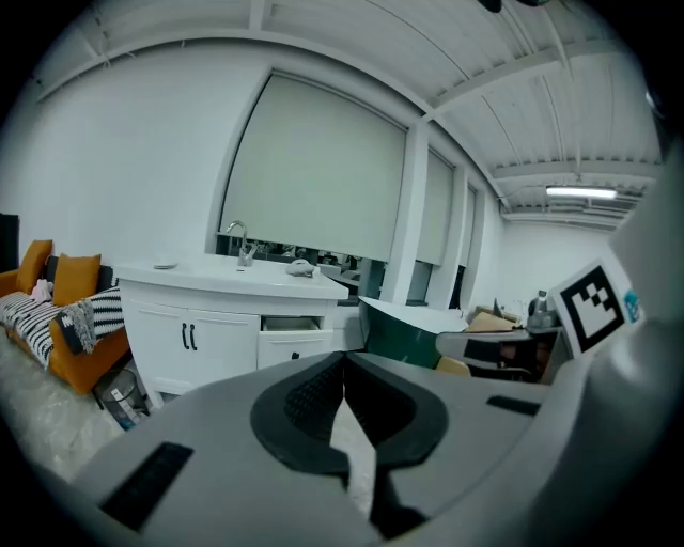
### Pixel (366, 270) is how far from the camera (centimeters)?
Around 204 cm.

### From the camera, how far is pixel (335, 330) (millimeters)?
It's roughly 1350 mm from the lens.

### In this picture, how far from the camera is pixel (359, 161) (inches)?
Close to 54 in.

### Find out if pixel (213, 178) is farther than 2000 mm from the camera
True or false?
false

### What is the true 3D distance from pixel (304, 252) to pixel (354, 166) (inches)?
Just about 37 in.

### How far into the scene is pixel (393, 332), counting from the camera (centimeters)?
90 cm from the camera.

